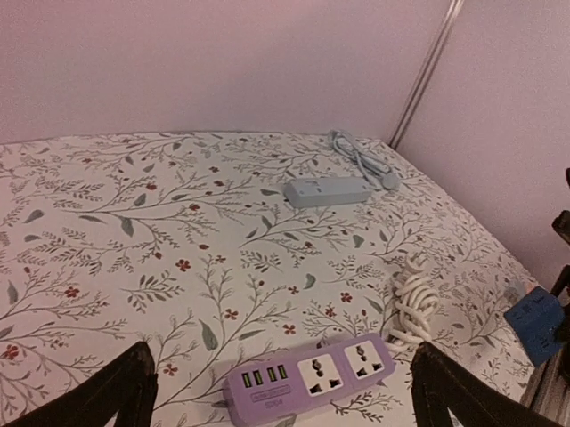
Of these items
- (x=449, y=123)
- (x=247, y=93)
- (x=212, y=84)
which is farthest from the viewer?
(x=449, y=123)

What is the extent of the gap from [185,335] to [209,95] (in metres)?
0.451

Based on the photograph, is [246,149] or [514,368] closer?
[514,368]

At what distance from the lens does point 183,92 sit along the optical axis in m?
0.521

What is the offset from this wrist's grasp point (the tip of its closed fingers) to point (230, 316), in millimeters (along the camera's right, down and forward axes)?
(-53, 57, 201)

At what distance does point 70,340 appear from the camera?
0.211 meters

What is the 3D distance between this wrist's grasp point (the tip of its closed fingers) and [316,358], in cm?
17.5

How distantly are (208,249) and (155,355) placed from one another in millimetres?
149

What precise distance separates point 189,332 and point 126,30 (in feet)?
1.491

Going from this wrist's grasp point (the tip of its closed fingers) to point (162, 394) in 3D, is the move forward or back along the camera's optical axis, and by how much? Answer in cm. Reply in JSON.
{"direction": "forward", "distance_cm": 11.6}

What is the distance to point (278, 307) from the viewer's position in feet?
1.051

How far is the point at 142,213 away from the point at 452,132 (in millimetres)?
823

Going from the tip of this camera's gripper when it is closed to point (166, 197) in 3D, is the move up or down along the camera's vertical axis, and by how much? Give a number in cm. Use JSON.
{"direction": "up", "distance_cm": 6.8}

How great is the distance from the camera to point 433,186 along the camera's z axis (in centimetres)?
74.8

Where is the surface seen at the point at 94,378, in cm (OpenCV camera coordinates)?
(-5.2, 4.8, 6.5)

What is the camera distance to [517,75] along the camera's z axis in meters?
0.574

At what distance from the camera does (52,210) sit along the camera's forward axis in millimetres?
314

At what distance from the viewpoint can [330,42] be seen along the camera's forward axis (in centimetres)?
59.7

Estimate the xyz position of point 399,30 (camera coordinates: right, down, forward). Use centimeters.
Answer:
(30.4, -46.3, 65.7)

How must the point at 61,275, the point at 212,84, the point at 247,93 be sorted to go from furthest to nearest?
the point at 247,93
the point at 212,84
the point at 61,275

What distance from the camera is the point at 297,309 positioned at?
12.80 inches

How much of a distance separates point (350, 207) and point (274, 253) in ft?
0.664

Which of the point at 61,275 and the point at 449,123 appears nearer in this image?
the point at 61,275

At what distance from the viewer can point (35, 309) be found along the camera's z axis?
216 millimetres

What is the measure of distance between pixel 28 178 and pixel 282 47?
51.5cm

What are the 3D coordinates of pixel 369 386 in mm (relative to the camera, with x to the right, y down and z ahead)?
(89, 182, 267)
